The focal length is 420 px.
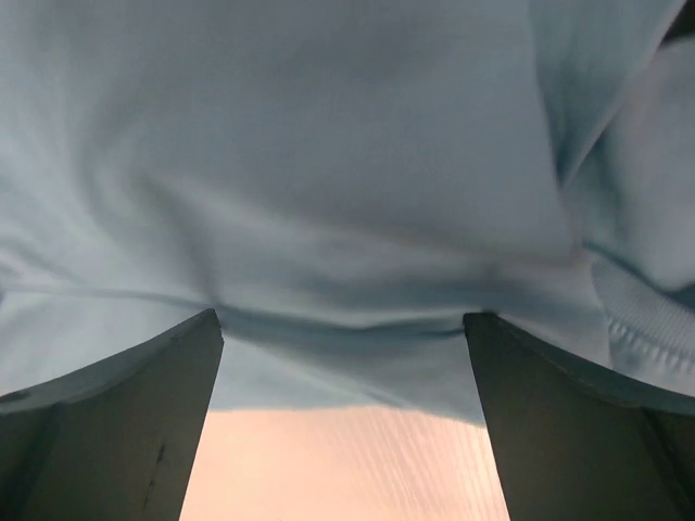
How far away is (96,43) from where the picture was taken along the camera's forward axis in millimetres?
108

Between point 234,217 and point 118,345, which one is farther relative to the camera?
point 118,345

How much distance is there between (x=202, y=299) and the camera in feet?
0.532

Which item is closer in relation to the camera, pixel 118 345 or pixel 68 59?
pixel 68 59

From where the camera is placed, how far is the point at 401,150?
111 mm

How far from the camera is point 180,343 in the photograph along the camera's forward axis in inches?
4.39

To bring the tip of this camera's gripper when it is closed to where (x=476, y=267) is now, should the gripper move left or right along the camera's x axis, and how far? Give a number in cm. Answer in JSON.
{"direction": "right", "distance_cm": 4.0}

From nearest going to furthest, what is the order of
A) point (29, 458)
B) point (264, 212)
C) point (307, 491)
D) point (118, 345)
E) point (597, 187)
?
point (29, 458) < point (597, 187) < point (264, 212) < point (118, 345) < point (307, 491)

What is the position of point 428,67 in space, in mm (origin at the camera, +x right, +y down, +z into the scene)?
(19, -46, 98)

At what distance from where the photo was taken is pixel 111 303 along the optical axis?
0.583ft

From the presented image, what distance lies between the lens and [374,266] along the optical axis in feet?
0.451

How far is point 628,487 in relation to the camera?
0.216ft

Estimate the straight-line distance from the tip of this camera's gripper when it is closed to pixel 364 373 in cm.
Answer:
2.7

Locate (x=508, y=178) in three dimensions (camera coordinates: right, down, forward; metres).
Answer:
(0.041, -0.023, 0.108)

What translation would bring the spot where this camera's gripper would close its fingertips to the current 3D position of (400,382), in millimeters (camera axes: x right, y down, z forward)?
(21, 26, 11)

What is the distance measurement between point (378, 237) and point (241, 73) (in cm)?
5.8

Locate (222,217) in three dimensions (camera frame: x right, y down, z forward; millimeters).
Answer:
(-41, -16, 137)

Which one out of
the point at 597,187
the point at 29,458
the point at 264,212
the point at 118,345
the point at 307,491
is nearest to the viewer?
the point at 29,458

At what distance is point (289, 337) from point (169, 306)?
5.2cm

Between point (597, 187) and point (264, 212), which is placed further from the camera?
point (264, 212)

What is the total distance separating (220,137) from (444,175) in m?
0.063

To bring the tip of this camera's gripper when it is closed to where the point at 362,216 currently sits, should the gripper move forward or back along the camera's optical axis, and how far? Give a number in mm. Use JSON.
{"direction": "back", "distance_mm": 24}

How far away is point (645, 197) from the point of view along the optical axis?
10.1 cm

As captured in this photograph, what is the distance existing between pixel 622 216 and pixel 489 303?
0.046 m

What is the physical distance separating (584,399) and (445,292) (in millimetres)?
65

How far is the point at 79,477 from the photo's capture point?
7.0 cm

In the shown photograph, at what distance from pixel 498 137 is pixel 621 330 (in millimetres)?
74
